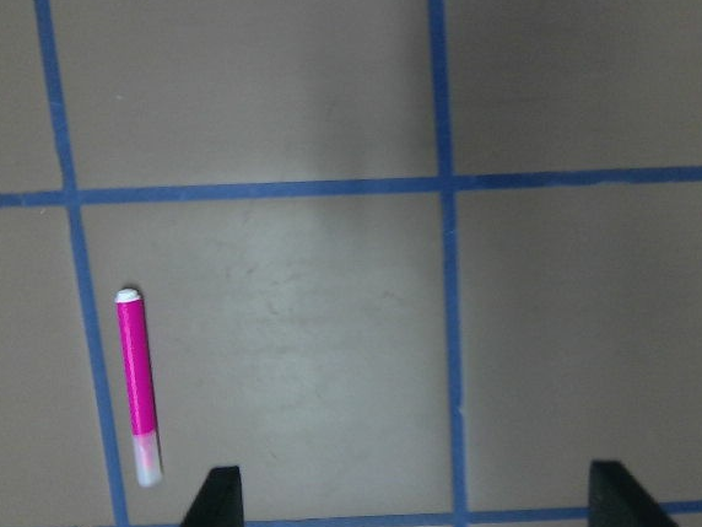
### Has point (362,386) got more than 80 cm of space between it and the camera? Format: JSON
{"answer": false}

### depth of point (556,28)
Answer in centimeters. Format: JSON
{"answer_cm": 31.2}

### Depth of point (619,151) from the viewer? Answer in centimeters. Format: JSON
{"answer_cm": 32.3}

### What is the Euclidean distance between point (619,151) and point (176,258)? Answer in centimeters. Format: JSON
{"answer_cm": 26.8}

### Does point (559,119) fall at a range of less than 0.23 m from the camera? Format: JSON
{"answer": false}

